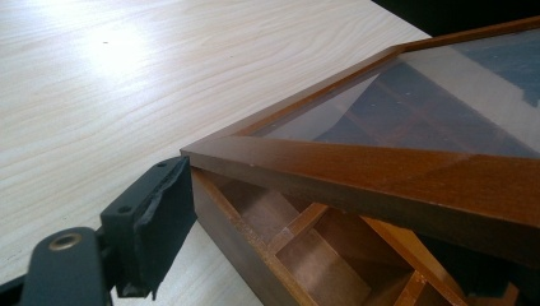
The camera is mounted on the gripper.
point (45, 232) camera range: 169 mm
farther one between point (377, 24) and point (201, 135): Point (377, 24)
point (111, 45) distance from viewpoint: 285 mm
